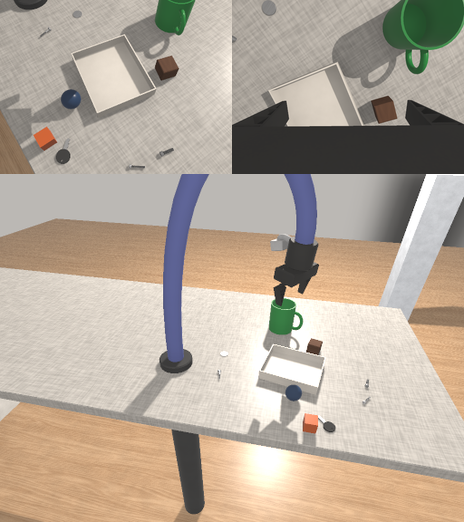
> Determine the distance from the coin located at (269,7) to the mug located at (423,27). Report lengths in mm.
264
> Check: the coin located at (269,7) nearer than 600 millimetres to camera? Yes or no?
yes
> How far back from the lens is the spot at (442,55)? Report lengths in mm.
287
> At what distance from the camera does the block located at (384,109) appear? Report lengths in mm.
273
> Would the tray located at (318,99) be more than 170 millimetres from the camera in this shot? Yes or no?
yes
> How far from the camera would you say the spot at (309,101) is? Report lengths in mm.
300
